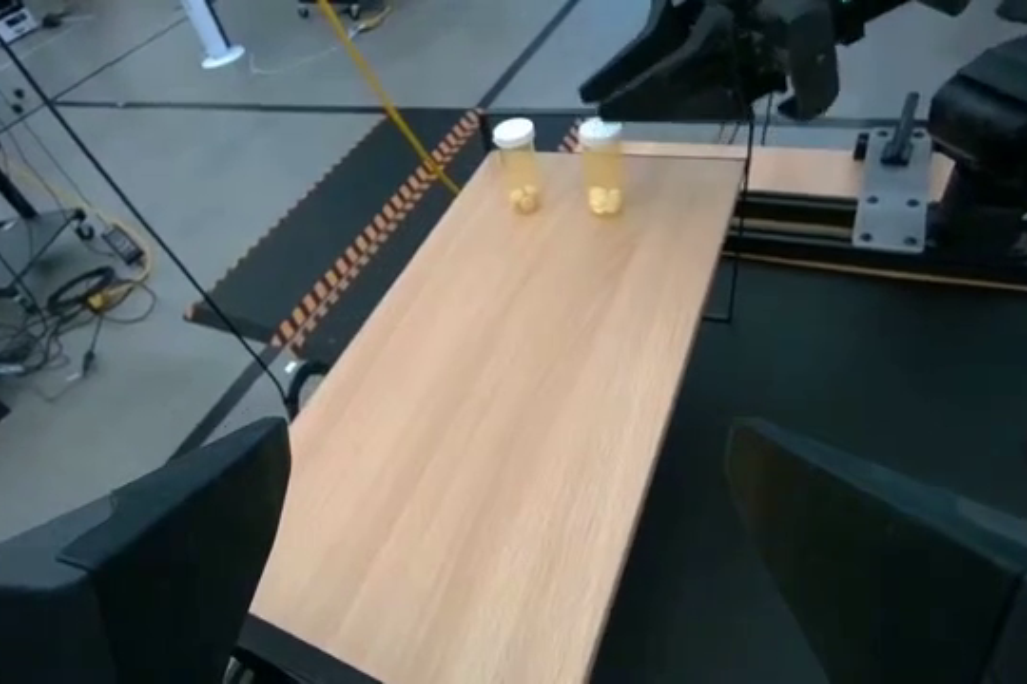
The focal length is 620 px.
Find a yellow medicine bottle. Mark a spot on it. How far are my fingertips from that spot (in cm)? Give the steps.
Where the fingertips would meet: pixel (504, 455), depth ≈ 11.0 cm
Yellow medicine bottle: pixel (512, 132), depth ≈ 40.3 cm
Ahead = object depth - fingertip depth = 40.3 - 11.0 = 29.3 cm
Right of the fingertips ≈ 3.2 cm
Down from the fingertips ≈ -16.1 cm
Distance = sqrt(ahead^2 + right^2 + down^2) = sqrt(29.3^2 + 3.2^2 + (-16.1)^2) = 33.6 cm
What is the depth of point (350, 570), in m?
0.282
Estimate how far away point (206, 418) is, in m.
1.844
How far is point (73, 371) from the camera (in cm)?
217.7
